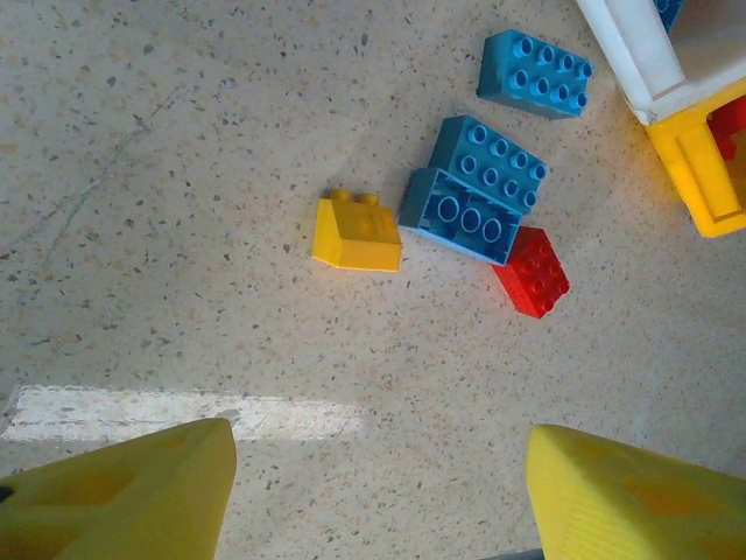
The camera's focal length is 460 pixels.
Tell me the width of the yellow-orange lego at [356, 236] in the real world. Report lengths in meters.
roughly 0.039 meters
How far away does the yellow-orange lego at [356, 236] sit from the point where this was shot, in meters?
Its depth is about 0.199 meters.
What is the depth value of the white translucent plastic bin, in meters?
That's 0.258 meters.
